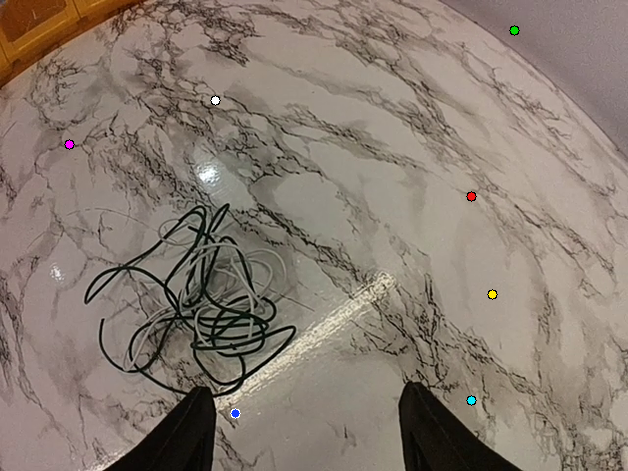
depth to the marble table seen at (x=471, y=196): 244 millimetres.
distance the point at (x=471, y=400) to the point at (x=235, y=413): 148 millimetres.
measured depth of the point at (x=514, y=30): 345 millimetres.
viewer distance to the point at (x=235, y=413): 179 millimetres.
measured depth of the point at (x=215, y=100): 282 millimetres.
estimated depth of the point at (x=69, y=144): 263 millimetres.
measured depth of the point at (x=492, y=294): 211 millimetres.
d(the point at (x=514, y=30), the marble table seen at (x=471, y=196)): 309 millimetres.
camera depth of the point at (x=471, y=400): 181 millimetres.
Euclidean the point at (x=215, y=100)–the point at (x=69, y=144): 151 millimetres.
